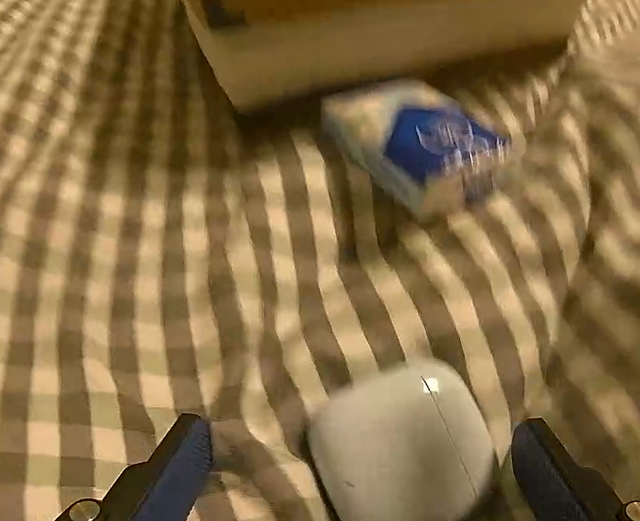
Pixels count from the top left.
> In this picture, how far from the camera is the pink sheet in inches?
I can't answer that: there isn't a pink sheet in the photo.
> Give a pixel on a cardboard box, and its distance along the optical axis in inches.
(392, 29), 6.9 inches
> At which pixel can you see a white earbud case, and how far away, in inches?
(405, 455), 3.9 inches
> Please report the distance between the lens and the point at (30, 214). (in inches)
about 5.4 inches
